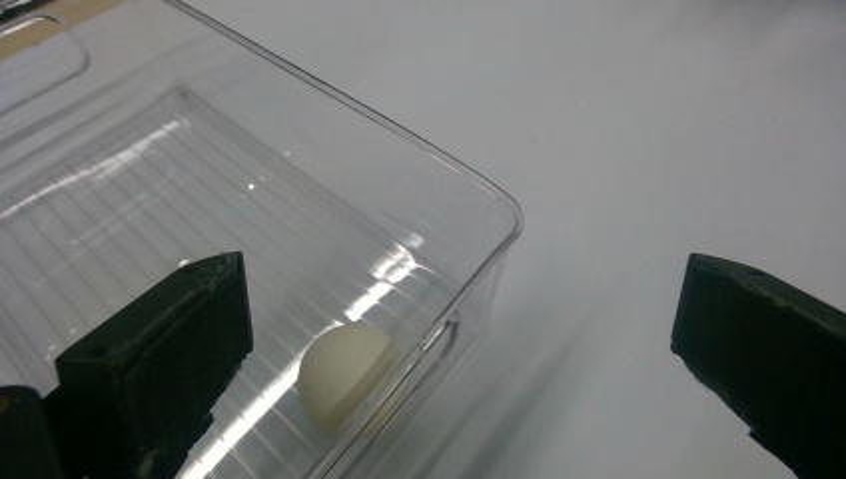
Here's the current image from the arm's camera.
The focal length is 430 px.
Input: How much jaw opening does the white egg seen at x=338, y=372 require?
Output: 2.8 centimeters
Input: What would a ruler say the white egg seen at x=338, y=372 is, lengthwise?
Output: 4.0 centimeters
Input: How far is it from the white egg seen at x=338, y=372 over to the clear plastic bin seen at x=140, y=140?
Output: 20.8 centimeters
